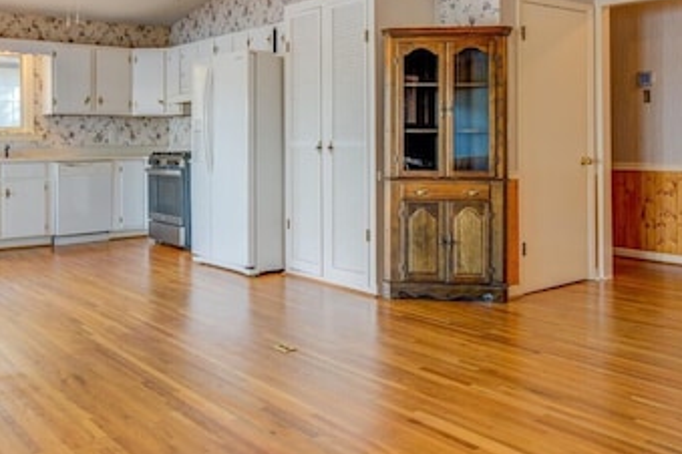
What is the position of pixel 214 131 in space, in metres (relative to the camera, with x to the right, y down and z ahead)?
(-1.12, -0.84, 6.34)

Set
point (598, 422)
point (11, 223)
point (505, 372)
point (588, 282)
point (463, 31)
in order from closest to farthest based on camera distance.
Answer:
1. point (598, 422)
2. point (505, 372)
3. point (463, 31)
4. point (588, 282)
5. point (11, 223)

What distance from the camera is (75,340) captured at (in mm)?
3994

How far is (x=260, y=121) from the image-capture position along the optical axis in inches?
237

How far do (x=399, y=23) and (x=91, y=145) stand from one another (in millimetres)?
4685

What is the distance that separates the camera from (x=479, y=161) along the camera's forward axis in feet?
16.6

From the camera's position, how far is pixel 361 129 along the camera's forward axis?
17.6 feet

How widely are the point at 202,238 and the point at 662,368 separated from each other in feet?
13.6

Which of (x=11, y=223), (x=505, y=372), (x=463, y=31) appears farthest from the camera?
(x=11, y=223)

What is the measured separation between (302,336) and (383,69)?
2114mm

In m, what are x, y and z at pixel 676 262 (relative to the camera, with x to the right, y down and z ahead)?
(2.94, 0.30, 6.71)

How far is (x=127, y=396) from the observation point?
312 centimetres

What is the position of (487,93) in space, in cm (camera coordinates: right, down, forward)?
(98, -91, 500)

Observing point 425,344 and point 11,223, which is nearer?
point 425,344

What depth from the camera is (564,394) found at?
3.25 m

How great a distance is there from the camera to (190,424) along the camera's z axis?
2815 mm

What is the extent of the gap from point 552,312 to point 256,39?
12.7 feet

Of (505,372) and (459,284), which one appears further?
(459,284)

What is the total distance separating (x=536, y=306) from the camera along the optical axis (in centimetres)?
501

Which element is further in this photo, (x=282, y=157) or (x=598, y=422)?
(x=282, y=157)

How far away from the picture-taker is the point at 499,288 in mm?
5063

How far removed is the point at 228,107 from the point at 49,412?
146 inches

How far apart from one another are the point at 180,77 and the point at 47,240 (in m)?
2.40
